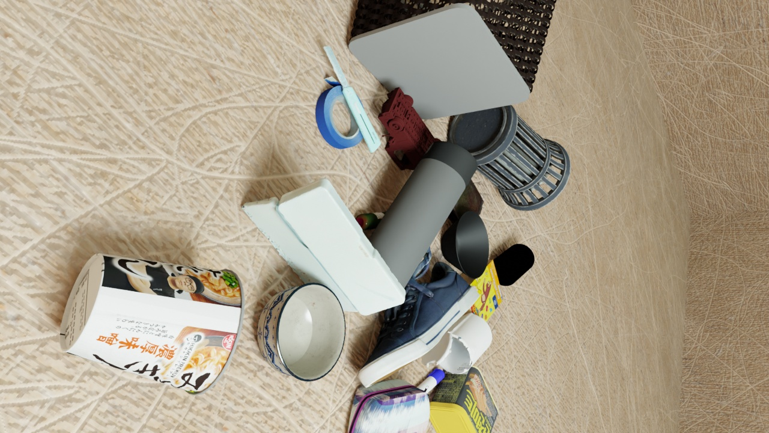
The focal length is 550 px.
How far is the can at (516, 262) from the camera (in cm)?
117.4
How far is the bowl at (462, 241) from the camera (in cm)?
101.7
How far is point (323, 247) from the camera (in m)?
0.649
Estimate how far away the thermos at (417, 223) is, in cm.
82.6
